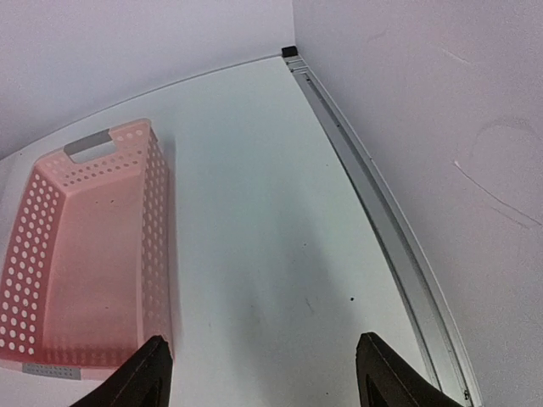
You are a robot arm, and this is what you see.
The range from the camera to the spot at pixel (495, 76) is 14 centimeters.
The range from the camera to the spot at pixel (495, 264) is 19 centimeters.
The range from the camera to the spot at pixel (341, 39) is 35 centimeters.
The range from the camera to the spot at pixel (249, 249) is 32 centimeters.
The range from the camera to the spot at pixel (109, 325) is 28 centimeters.
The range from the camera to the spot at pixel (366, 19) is 27 centimeters.
